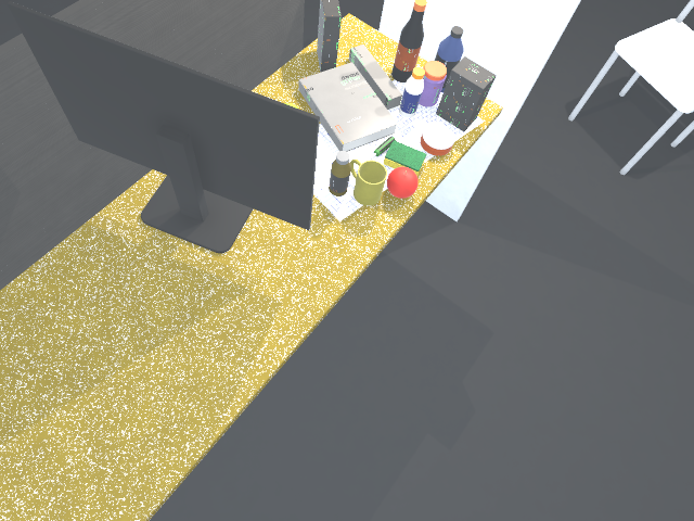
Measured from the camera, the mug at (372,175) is 1.26 meters away.
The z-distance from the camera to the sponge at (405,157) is 1.31 meters.
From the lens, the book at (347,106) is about 1.36 meters away.
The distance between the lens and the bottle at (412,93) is 1.33 meters.
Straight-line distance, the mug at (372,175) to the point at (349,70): 0.35 meters.
